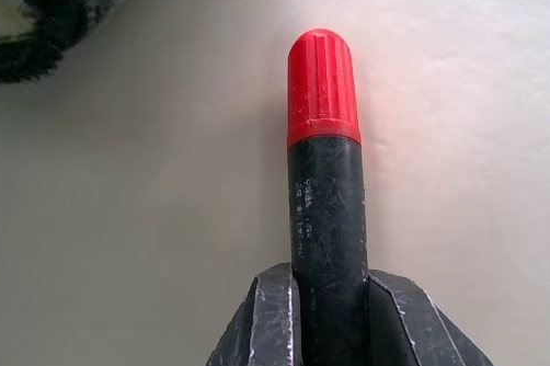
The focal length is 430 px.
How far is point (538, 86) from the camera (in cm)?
12.2
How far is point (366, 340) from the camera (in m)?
0.085
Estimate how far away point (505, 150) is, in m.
0.116
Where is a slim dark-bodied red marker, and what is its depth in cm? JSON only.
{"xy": [325, 173], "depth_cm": 9.5}
